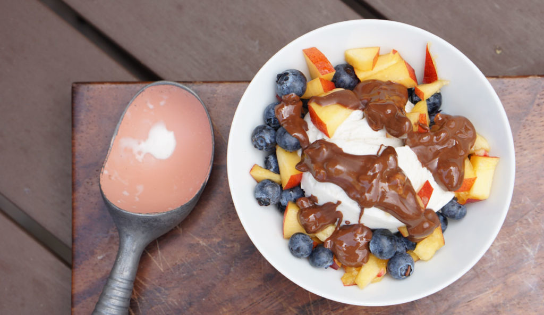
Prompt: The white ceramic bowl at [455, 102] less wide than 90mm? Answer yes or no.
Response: no

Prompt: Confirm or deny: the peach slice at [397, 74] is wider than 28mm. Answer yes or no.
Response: no

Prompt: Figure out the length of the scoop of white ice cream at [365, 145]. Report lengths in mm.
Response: Around 81mm, longest side.

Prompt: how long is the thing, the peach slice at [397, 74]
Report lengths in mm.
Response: Somewhere around 33mm.

